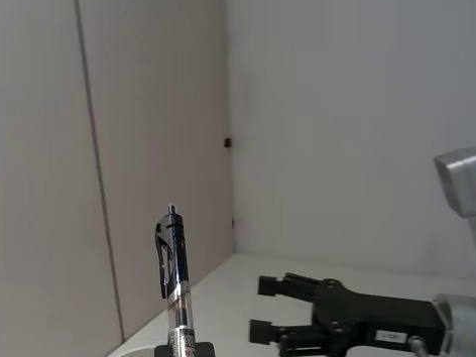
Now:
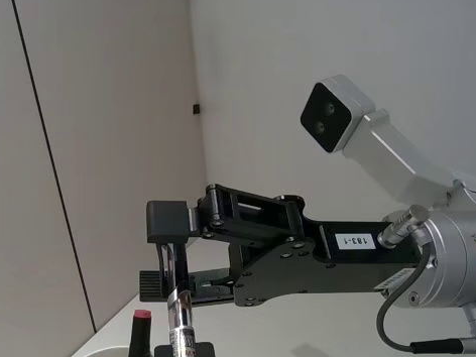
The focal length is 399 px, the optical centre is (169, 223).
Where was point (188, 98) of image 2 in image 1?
[220, 132]
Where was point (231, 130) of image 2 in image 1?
[259, 164]
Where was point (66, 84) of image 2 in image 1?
[119, 112]
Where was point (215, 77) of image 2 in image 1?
[247, 114]
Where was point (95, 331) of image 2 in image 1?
[123, 339]
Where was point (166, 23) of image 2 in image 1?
[207, 64]
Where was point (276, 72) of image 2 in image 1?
[305, 113]
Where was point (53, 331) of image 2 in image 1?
[88, 334]
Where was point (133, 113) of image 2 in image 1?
[173, 142]
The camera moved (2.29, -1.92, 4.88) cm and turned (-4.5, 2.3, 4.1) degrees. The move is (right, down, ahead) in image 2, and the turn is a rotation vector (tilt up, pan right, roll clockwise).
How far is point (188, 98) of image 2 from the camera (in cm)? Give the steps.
Same point in image 1: (220, 132)
Lens distortion: small
Without the rotation = (220, 132) rotated by (4.5, -2.3, -4.1) degrees = (197, 96)
Parallax in x = 197 - 188 = 9 px, too small to triangulate
Estimated depth: about 75.7 cm
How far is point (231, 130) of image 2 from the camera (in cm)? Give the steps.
Same point in image 1: (259, 164)
Lens distortion: small
Without the rotation = (259, 164) rotated by (4.5, -2.3, -4.1) degrees = (238, 126)
Parallax in x = 238 - 231 = 7 px, too small to triangulate
Estimated depth: about 78.1 cm
